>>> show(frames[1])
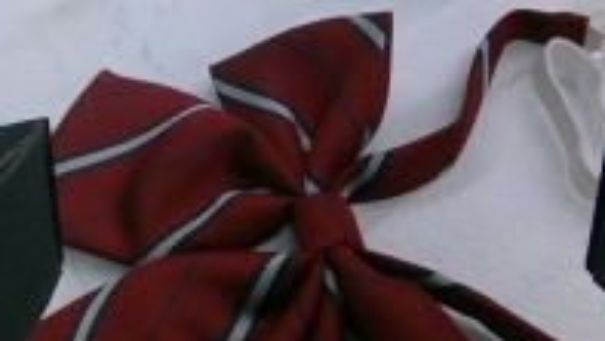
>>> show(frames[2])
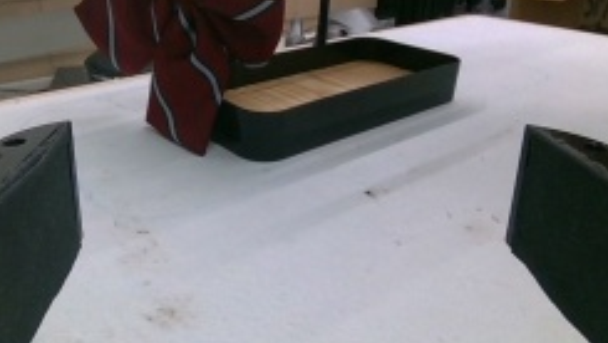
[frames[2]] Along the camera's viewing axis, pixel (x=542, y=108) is 41.0 cm out.
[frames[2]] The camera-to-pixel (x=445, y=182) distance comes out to 29.5 cm.
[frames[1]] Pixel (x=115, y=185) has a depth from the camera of 18.9 cm.
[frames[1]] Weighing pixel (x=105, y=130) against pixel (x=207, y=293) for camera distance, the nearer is pixel (x=207, y=293).
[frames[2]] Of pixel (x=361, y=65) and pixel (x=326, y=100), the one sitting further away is pixel (x=361, y=65).
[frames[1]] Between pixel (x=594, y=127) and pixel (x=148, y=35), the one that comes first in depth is pixel (x=594, y=127).
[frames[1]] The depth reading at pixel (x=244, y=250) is 17.5 cm.
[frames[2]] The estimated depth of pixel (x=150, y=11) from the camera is 30.8 cm.
